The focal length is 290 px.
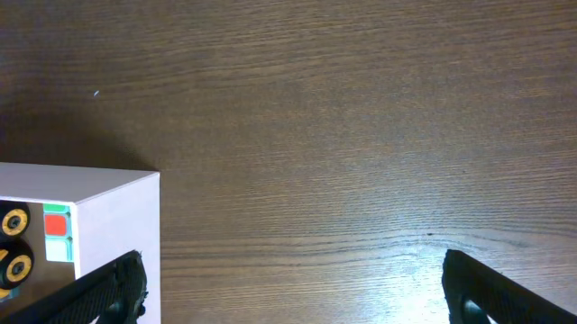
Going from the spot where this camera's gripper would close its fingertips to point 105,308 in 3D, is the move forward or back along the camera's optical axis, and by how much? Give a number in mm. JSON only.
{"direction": "back", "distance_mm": 18}

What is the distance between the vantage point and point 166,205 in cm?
26.6

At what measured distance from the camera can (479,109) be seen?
0.248 metres

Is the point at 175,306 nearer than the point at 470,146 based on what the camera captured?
No

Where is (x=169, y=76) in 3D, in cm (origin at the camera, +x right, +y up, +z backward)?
(-10.0, 7.3, -25.1)

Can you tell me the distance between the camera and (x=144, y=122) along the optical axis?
0.257 metres

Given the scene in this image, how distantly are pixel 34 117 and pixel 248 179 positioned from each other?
0.199 meters

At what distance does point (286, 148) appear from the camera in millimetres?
256

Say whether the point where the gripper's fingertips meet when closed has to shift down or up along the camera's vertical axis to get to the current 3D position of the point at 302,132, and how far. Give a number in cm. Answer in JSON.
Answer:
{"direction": "up", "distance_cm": 5.9}

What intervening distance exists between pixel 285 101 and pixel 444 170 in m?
0.152

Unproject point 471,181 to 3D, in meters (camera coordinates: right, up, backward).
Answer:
(0.163, -0.018, -0.256)

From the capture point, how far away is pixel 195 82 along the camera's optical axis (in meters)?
0.251

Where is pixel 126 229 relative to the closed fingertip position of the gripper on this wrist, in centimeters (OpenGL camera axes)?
(-11.6, -1.5, -11.7)

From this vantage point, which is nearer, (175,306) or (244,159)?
(244,159)

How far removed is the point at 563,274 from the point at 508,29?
22.4cm

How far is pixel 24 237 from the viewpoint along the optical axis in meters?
0.271

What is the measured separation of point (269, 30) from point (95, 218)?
7.47 inches

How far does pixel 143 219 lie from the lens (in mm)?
238

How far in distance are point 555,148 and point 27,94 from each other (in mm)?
465

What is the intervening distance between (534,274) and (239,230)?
27.3cm

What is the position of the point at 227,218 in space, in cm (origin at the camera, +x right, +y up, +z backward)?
(-5.3, -5.2, -26.6)

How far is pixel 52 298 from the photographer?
0.065 m

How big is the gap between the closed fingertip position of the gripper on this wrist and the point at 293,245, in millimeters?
178

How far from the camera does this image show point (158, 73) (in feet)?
0.824
